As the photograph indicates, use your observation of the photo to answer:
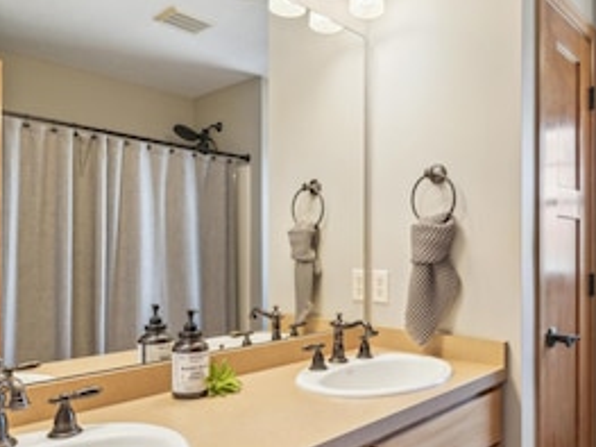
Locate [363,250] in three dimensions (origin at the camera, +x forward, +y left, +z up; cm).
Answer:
(195, -27, -11)

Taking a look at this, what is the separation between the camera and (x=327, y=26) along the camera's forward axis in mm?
1925

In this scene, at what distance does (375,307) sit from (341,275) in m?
0.17

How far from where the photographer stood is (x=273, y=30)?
6.00 ft

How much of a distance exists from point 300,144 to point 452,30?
65cm

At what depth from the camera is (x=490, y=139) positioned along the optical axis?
5.18ft

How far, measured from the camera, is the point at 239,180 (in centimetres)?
175

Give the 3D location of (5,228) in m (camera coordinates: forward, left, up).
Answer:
(1.29, 0.61, -0.02)

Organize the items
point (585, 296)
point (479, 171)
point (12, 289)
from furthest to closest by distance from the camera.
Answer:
point (585, 296), point (479, 171), point (12, 289)

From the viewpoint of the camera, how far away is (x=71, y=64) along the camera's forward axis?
1.41 m

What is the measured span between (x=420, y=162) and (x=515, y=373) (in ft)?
2.52

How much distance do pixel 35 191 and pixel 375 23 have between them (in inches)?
50.3

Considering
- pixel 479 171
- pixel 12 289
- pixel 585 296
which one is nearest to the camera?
pixel 12 289

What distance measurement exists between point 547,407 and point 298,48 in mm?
1505

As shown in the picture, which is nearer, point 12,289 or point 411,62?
point 12,289

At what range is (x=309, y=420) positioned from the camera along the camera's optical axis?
1153mm

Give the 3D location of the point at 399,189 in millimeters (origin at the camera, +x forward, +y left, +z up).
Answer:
(1833, -382, 117)

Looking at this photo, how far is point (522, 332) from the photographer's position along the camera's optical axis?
1.50 meters

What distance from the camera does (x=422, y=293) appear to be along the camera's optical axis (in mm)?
1667

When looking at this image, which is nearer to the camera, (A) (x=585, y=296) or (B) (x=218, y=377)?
(B) (x=218, y=377)

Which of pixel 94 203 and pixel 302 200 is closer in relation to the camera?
pixel 94 203

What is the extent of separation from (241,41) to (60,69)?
0.57m

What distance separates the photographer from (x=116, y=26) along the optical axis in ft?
4.93
